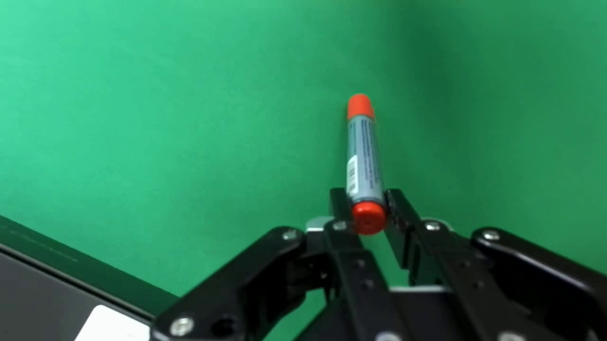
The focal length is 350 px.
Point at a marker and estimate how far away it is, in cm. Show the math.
Position in the image: (363, 175)
Edge pixels: (347, 166), (378, 162)
Apparent span = sqrt((378 - 347)^2 + (166 - 162)^2) = 31 px
Actual span ≈ 1.6 cm
Depth = focal length * actual span / apparent span = 350 * 1.6 / 31 = 18.1 cm
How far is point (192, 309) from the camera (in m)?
0.087
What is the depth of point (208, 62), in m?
0.255
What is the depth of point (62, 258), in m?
0.181
